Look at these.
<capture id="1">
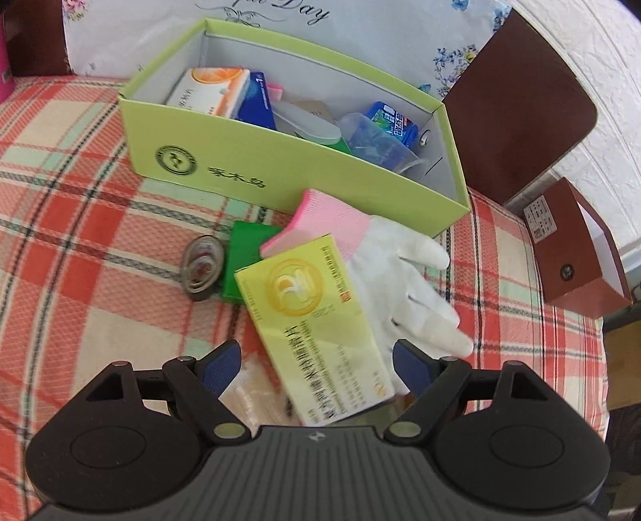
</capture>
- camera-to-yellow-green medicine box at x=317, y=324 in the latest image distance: 181 mm
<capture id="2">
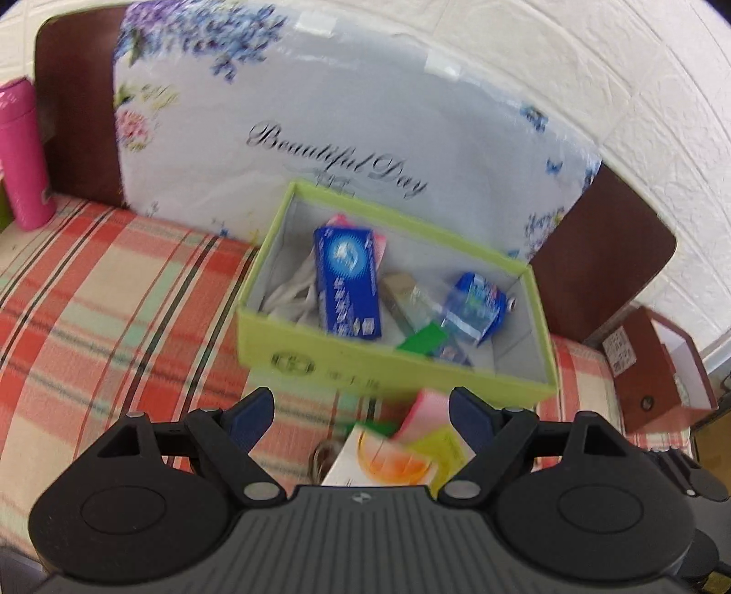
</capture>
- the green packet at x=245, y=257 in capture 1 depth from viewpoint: 206 mm
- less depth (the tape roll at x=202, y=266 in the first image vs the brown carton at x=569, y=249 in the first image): The tape roll
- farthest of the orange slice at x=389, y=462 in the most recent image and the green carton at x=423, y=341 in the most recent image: The green carton
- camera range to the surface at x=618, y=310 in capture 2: 400 mm
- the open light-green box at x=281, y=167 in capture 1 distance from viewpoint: 197 mm
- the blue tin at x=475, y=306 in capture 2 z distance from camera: 331 mm
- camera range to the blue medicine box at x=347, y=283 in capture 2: 304 mm
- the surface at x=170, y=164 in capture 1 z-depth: 201 mm
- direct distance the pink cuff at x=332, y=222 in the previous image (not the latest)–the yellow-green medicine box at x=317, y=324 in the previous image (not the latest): 79 mm
